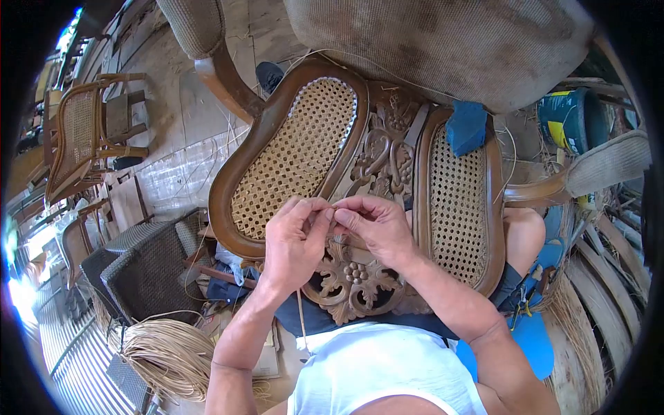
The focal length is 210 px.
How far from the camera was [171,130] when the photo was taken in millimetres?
757

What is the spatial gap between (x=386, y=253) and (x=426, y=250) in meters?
0.171

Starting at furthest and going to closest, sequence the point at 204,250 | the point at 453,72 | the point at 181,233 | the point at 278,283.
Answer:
the point at 181,233 → the point at 204,250 → the point at 453,72 → the point at 278,283

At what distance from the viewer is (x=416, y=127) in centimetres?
40.9

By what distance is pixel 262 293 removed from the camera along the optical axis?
0.258 metres

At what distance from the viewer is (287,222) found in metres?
0.250

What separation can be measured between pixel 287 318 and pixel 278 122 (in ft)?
1.332

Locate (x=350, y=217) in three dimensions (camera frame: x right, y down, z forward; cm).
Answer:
(2.4, -0.1, 29.3)

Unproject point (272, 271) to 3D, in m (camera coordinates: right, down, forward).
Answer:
(-0.075, 0.067, 0.254)

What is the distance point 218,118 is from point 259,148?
0.588 meters

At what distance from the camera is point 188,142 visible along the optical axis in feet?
2.564

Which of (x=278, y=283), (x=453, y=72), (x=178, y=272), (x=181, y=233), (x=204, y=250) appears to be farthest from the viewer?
(x=181, y=233)

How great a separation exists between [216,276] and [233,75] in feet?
2.523

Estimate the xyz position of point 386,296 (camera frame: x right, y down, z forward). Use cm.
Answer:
(12.2, 17.8, 45.2)

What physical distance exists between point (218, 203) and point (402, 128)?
1.298 ft

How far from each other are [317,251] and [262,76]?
2.173ft

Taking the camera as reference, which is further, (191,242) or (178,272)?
(191,242)

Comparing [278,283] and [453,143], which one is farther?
[453,143]

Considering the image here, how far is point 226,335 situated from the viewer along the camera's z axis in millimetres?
276

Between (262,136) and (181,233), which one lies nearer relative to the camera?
(262,136)

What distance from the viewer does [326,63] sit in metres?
0.374

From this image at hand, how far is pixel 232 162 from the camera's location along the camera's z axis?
1.084 feet

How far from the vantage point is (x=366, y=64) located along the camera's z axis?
354 millimetres
